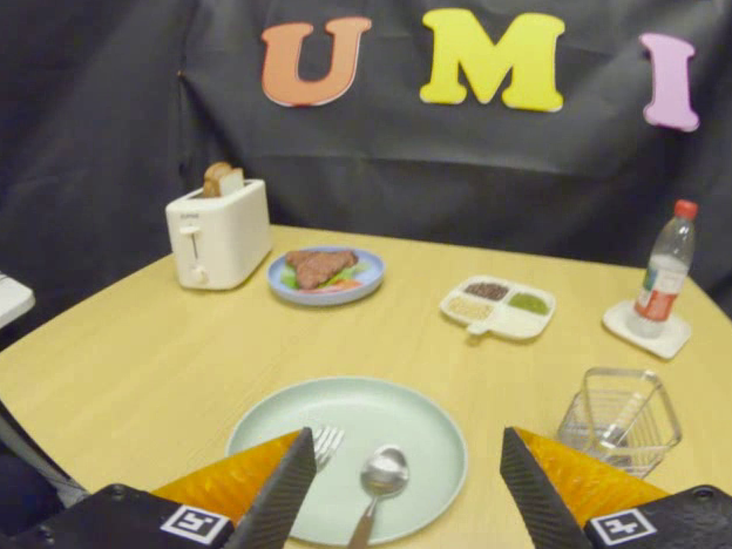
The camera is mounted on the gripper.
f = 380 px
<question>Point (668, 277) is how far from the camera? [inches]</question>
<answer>15.5 in.</answer>
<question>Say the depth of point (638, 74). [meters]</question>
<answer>0.613 m.</answer>
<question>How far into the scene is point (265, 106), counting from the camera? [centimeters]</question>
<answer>96.2 cm.</answer>
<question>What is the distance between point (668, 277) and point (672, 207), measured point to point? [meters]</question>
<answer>0.544 m.</answer>
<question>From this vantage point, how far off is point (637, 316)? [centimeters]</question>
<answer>44.8 cm.</answer>
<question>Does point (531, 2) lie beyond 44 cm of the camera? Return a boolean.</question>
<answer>True</answer>
